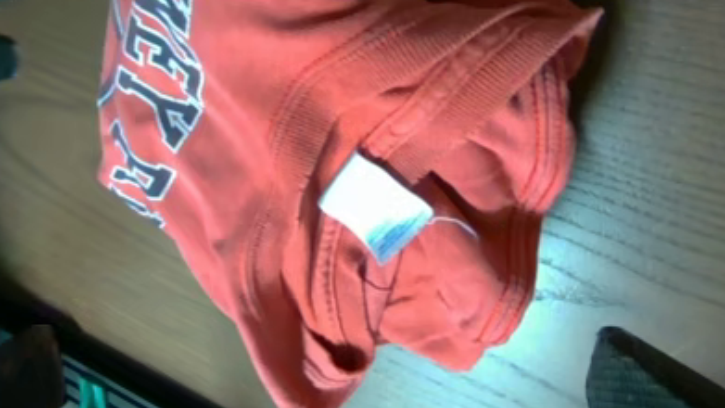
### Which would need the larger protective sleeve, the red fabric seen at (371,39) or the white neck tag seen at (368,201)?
the red fabric

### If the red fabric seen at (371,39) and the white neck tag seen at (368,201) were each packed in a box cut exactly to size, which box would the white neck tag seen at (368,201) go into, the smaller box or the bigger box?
the smaller box

